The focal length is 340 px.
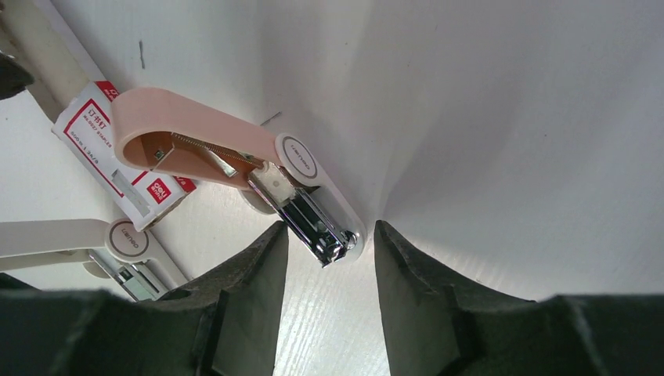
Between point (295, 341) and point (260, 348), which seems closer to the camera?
point (260, 348)

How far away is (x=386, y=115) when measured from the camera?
13.9 centimetres

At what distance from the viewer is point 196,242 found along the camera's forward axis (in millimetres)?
186

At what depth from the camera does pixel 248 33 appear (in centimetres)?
14.3

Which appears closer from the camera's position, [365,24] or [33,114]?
[365,24]

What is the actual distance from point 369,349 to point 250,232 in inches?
3.54

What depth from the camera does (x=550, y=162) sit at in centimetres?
13.0

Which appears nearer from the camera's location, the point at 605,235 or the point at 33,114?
the point at 605,235

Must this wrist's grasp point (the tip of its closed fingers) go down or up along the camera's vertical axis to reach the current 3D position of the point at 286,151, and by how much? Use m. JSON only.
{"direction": "up", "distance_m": 0.032}

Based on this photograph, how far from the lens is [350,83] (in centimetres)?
13.9

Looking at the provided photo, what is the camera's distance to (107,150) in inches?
6.40

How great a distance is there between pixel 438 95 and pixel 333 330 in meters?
0.131

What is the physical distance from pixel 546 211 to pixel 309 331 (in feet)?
0.437

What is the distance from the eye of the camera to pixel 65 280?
226mm

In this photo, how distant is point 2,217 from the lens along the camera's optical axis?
0.727ft

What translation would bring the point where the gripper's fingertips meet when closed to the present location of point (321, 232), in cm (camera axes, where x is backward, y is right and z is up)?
(0.6, -0.4, -0.2)

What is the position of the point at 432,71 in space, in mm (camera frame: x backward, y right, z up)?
(-130, 38, 45)

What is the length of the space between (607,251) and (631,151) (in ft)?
0.134

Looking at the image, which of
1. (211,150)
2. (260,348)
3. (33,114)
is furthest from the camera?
(33,114)

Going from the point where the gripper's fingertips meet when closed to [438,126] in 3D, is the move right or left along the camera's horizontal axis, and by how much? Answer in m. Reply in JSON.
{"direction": "right", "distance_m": 0.044}

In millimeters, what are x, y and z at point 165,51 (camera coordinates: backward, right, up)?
(-155, -79, 64)

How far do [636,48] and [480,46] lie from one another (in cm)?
4.9

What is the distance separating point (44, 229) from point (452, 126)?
7.33 inches

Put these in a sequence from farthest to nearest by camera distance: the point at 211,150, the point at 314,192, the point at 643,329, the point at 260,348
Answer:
the point at 314,192, the point at 211,150, the point at 260,348, the point at 643,329

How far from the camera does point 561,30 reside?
0.379ft

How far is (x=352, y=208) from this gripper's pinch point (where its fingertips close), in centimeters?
1.5

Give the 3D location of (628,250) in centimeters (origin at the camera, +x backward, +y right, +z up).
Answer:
(-13.3, 11.7, -2.5)
